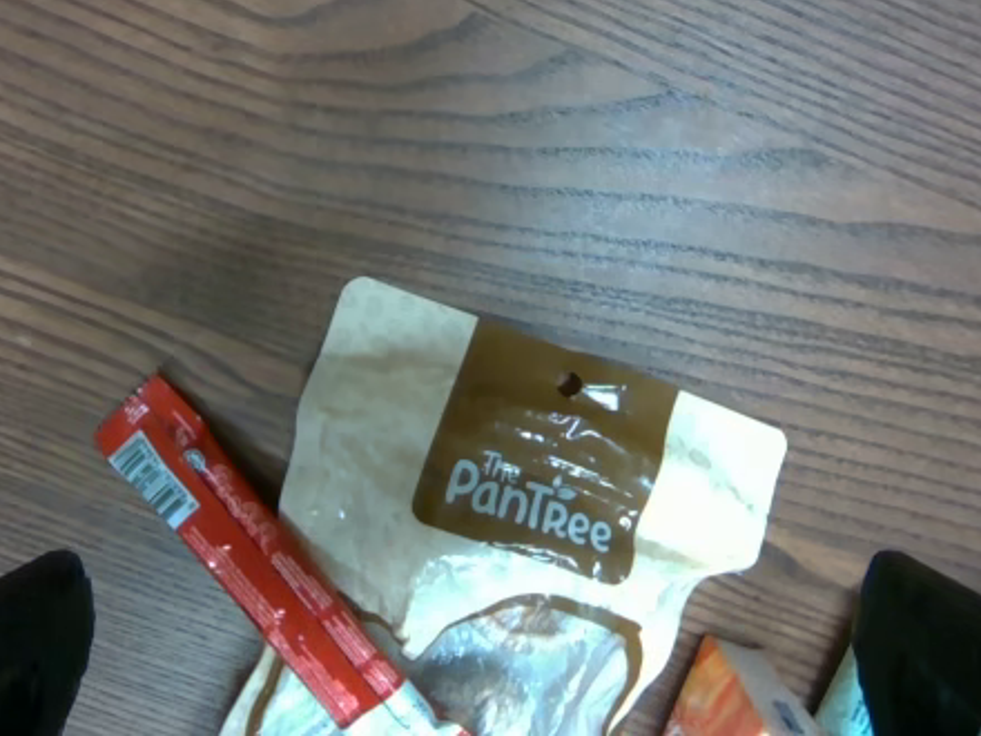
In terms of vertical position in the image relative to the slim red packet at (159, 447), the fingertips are further down.
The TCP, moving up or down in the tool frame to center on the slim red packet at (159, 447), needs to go 6.2 cm down.
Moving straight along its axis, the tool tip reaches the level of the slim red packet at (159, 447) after 12.2 cm.
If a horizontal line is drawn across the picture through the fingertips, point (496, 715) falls below it.
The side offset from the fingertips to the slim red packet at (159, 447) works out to 9.7 cm left.
